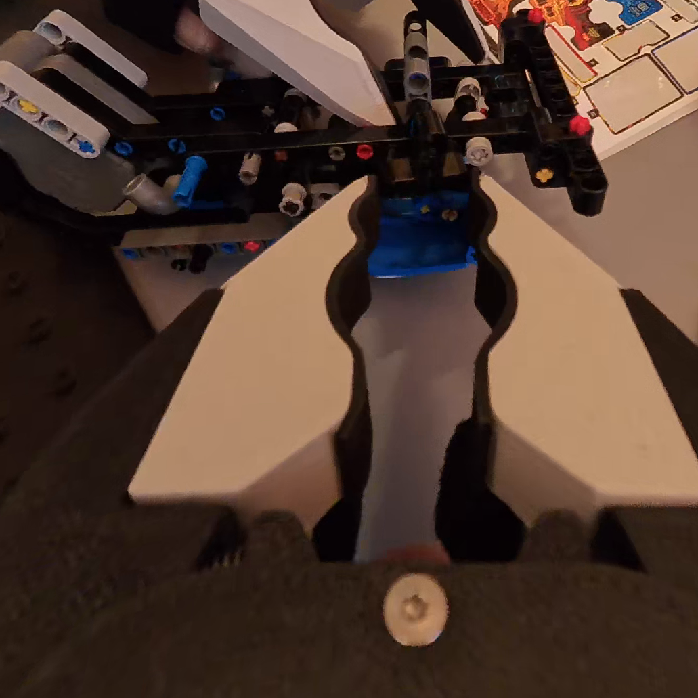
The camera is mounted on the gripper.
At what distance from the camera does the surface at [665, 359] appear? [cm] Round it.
8 cm
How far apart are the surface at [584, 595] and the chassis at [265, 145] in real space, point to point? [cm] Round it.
13 cm
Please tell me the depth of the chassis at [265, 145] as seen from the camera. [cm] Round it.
15 cm
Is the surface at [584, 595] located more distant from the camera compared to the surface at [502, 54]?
nope
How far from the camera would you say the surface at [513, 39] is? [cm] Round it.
15 cm
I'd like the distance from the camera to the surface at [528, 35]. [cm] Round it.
14 cm
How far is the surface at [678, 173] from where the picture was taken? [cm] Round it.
18 cm
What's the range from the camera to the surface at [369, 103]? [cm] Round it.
15 cm
